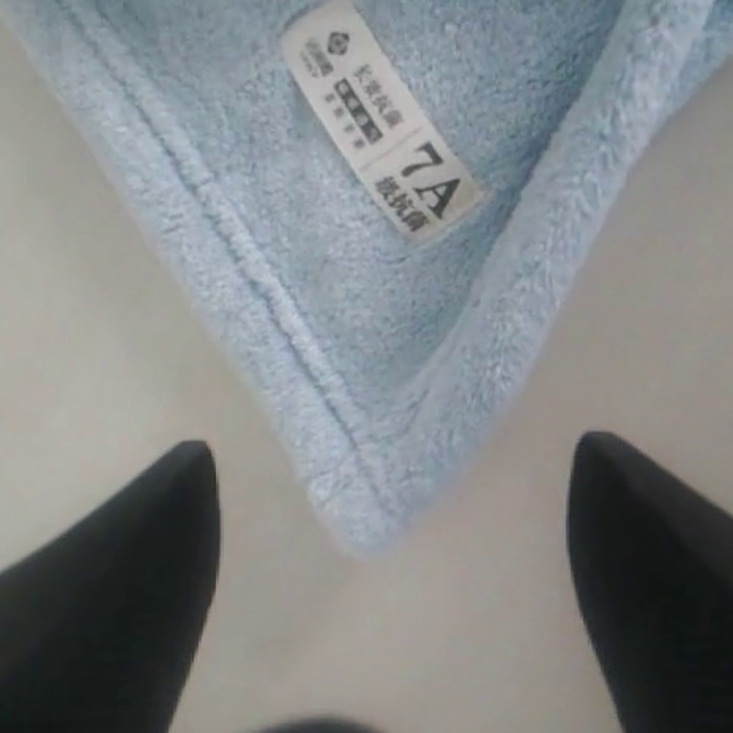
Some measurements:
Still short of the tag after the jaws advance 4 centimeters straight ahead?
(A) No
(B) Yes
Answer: B
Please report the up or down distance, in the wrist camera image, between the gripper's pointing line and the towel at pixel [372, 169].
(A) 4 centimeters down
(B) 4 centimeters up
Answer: B
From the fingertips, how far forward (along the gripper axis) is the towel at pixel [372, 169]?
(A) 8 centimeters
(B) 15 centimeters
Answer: A
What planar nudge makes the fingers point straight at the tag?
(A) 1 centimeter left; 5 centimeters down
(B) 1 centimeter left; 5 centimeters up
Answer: B
